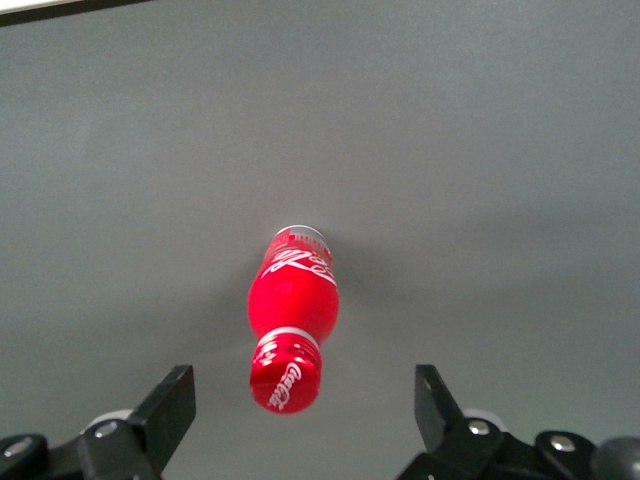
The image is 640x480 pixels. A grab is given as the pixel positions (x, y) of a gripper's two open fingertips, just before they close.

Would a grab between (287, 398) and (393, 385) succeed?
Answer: No

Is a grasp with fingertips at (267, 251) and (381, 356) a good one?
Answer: No

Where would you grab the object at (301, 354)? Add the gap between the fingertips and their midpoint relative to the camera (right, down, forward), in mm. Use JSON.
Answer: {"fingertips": [[235, 325], [343, 328]], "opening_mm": 51, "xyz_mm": [-16, 41, 181]}

